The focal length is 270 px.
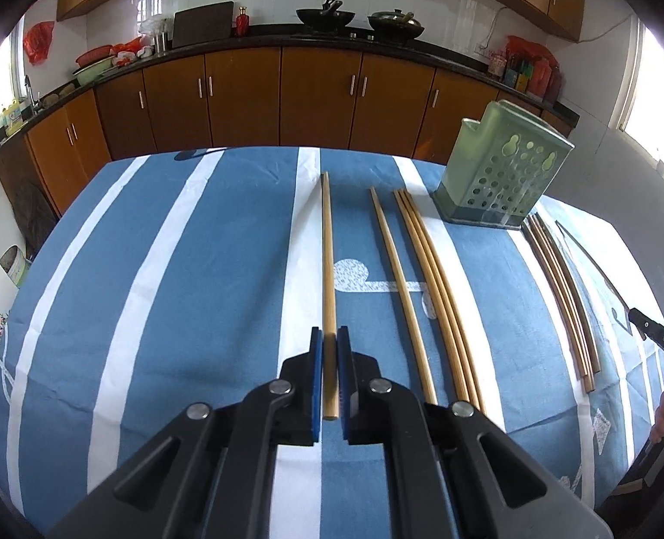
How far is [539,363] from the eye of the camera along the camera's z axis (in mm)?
167

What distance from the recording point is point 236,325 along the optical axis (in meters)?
0.17

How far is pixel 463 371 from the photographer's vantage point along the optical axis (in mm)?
158

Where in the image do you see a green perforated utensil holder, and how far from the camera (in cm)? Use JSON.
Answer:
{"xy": [499, 179], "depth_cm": 22.2}

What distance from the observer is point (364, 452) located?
4.95 inches

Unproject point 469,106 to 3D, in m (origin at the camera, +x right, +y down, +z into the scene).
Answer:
(0.750, -0.882, 1.102)

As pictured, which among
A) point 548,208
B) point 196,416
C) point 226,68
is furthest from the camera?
point 226,68

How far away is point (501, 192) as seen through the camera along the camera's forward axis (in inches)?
9.32

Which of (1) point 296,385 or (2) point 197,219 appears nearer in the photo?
(1) point 296,385

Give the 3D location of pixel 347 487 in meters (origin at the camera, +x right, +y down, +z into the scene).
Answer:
(0.009, 0.122, 0.111)

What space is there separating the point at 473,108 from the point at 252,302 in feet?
5.04

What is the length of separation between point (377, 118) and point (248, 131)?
0.67 m

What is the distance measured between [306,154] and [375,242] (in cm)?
17.1

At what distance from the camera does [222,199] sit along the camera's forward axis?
250 mm

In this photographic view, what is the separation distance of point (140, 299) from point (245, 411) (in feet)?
0.53

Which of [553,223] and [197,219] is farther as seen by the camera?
[553,223]

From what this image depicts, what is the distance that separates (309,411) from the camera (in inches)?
2.78

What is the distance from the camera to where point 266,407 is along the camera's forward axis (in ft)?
0.22
